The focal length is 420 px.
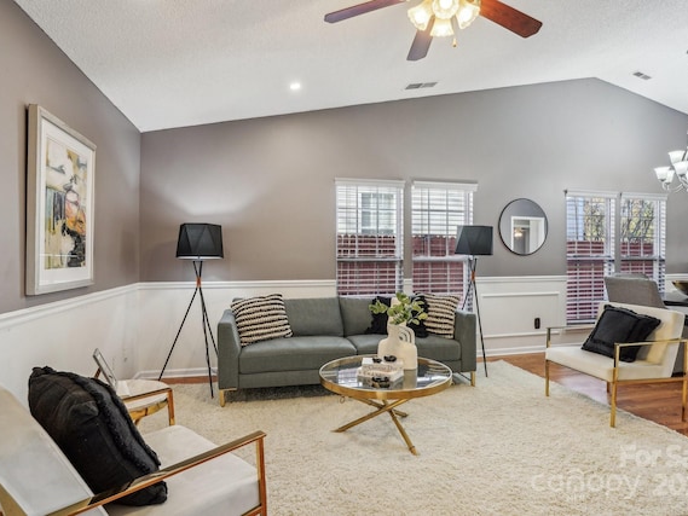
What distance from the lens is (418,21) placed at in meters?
2.25

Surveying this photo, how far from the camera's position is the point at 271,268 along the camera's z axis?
4674 mm

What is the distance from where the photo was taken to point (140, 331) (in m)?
4.42

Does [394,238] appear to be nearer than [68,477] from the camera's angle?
No

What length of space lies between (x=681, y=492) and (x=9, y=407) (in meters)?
3.02

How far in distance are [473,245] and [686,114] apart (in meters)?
4.25

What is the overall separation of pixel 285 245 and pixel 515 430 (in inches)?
113

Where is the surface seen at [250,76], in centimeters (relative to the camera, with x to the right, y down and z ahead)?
(-76, -148, 350)

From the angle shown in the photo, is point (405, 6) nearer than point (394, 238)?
Yes

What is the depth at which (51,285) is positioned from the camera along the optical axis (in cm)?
253

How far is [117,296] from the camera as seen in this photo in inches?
149

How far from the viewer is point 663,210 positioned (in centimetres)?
584

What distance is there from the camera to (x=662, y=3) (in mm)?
3262

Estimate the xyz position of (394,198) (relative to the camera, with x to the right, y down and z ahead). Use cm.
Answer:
(60, -70, 500)

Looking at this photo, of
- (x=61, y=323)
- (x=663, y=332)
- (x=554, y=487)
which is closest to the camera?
(x=554, y=487)

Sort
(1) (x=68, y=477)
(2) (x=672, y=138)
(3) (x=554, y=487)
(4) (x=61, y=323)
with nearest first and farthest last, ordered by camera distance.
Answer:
(1) (x=68, y=477), (3) (x=554, y=487), (4) (x=61, y=323), (2) (x=672, y=138)

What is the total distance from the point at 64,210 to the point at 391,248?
3249 mm

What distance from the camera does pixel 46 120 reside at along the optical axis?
7.99ft

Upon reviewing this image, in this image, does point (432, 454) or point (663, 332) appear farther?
point (663, 332)

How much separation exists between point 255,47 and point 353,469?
9.28ft

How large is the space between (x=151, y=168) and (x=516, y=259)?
4.35m

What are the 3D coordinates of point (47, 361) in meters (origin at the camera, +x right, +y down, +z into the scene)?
(-1.73, 0.61, 2.54)

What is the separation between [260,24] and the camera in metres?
2.69
